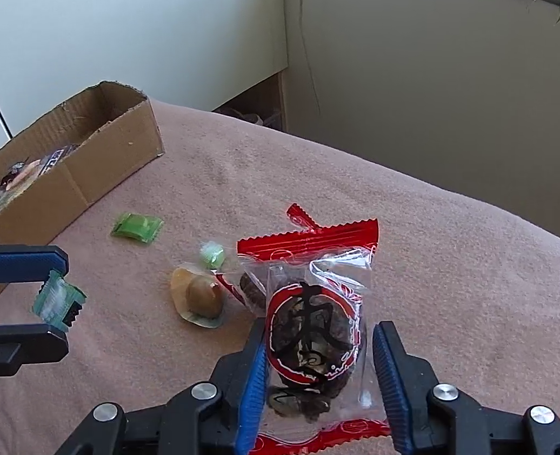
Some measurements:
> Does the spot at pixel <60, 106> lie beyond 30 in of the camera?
nope
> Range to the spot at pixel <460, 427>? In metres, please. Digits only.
0.056
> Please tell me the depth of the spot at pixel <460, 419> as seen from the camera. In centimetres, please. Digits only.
5.9
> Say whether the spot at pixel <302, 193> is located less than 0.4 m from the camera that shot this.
yep
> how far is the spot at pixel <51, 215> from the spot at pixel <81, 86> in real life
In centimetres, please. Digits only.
26.9
